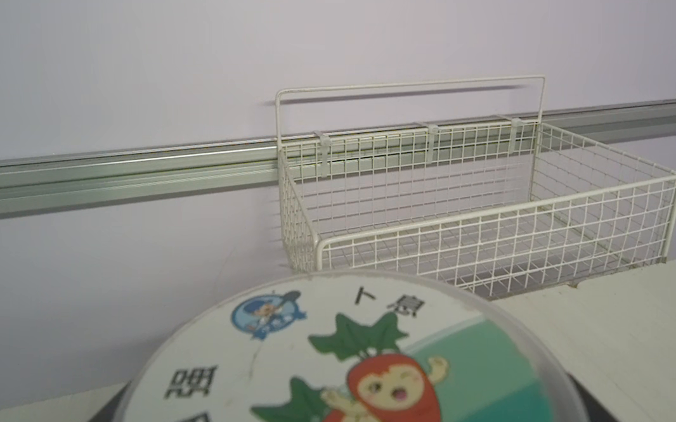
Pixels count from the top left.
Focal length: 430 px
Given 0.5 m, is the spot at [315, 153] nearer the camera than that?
Yes

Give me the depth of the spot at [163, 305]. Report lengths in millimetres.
416 mm, roughly.

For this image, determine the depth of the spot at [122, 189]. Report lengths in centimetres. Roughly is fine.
35 cm or so.

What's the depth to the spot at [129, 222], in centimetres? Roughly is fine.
37 cm, roughly.

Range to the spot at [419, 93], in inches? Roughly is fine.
15 in, roughly.

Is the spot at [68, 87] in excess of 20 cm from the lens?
Yes

